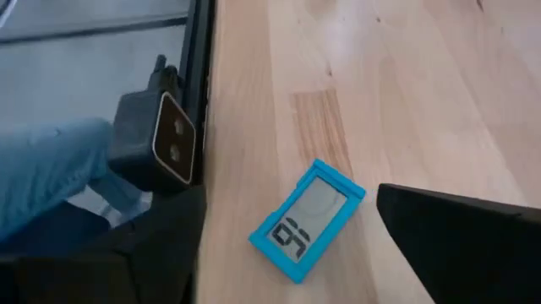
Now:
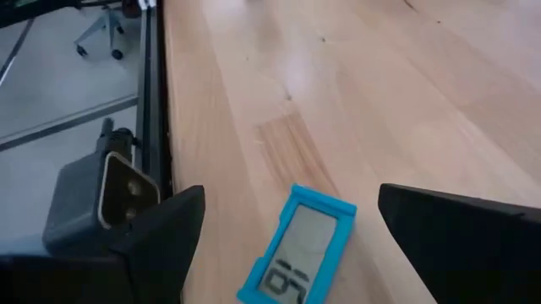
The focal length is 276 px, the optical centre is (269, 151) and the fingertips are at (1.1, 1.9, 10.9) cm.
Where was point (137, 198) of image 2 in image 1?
[179, 137]
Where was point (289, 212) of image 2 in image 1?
[306, 181]
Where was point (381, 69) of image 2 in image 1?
[427, 67]
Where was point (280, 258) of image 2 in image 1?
[289, 217]
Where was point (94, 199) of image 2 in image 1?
[149, 134]
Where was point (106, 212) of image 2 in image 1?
[157, 147]
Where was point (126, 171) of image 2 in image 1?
[175, 111]
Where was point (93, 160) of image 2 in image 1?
[151, 98]
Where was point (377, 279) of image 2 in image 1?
[365, 254]
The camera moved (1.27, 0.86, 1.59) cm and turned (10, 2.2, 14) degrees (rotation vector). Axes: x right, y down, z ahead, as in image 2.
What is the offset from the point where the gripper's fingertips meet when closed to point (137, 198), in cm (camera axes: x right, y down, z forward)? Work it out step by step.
Match in image 1: (179, 137)
Lens distortion: small
Corrected for the turn = (179, 137) rotated by (-10, -2.2, -14) degrees = (171, 209)
Disparity in x = 171 - 137 = 34 px
Pixels from centre = 171 - 269 = -98 px
Depth = (focal length · move right - pixels from centre · move ahead) / disparity = (276 · 1.27 - (-98) · 1.59) / 34 = (350.52 - (-155.82)) / 34 = 506.34 / 34 = 14.9 cm
Right of the camera = (x - centre x) · depth / focal length = (137 - 269) · 14.9 / 276 = -7.1 cm
Down from the camera = (y - centre y) · depth / focal length = (198 - 151) · 14.9 / 276 = 2.5 cm
Offset = (right, down, depth) - fingertips = (-7.1, 2.5, 14.9) - (1.1, 1.9, 10.9) = (-8.2, 0.6, 4.0) cm
Between the fingers? no
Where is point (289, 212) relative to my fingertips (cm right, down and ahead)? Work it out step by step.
Match in image 1: (306, 181)
Lens distortion: small
Corrected for the turn = (306, 181) rotated by (-10, -2.2, -14) degrees = (309, 221)
Disparity in x = 309 - 289 = 20 px
Pixels from centre = 309 - 269 = 40 px
Depth = (focal length · move right - pixels from centre · move ahead) / disparity = (276 · 1.27 - 40 · 1.59) / 20 = (350.52 - 63.6) / 20 = 286.92 / 20 = 14.3 cm
Right of the camera = (x - centre x) · depth / focal length = (289 - 269) · 14.3 / 276 = 1.0 cm
Down from the camera = (y - centre y) · depth / focal length = (212 - 151) · 14.3 / 276 = 3.2 cm
Offset = (right, down, depth) - fingertips = (1.0, 3.2, 14.3) - (1.1, 1.9, 10.9) = (-0.1, 1.3, 3.4) cm
Between the fingers? no
